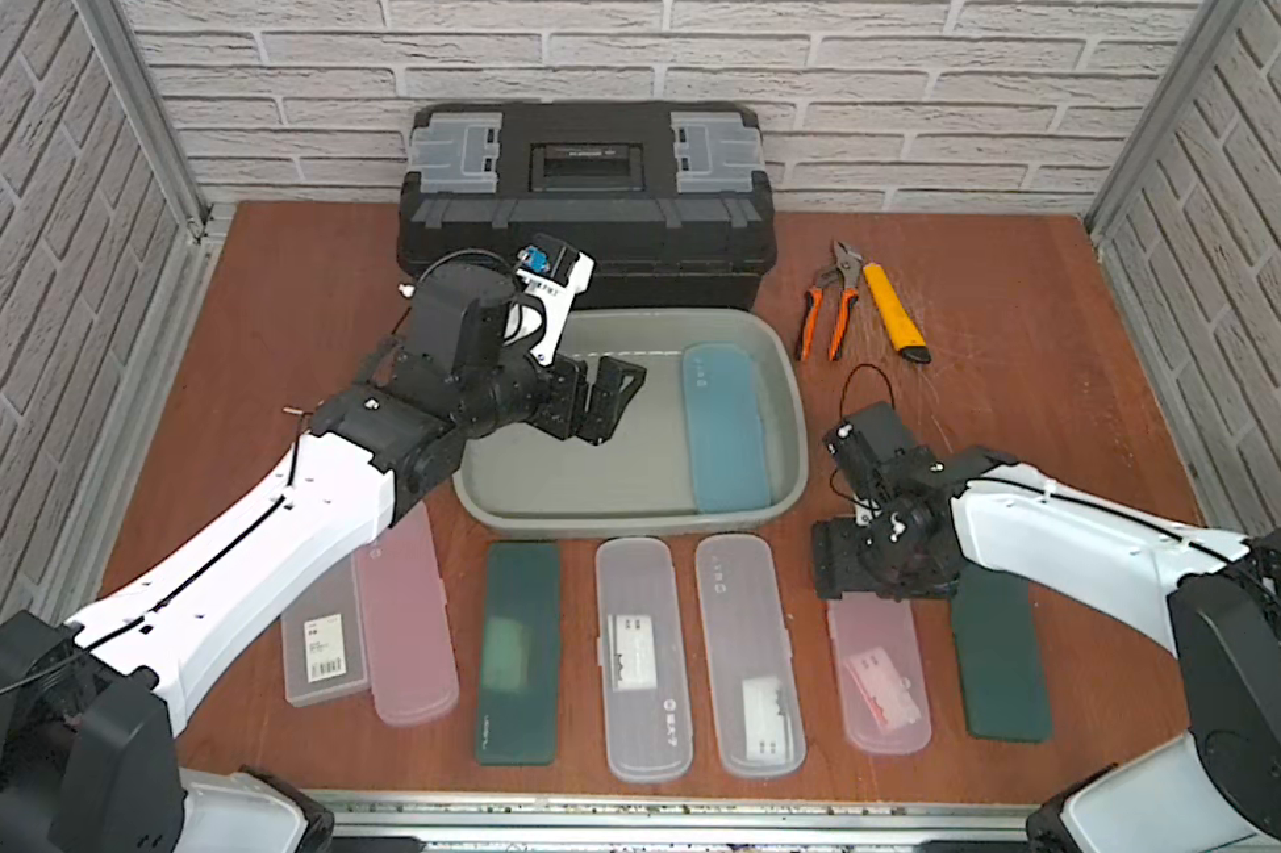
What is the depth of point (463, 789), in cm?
81.5
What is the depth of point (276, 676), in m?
0.859
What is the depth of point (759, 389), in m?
1.049
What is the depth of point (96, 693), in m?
0.450
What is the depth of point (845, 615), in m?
0.891
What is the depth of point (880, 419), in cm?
76.3
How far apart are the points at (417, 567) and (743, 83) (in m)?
0.651
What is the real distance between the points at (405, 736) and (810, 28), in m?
0.833
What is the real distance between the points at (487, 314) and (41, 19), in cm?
63.8
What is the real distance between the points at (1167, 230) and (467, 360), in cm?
93.2
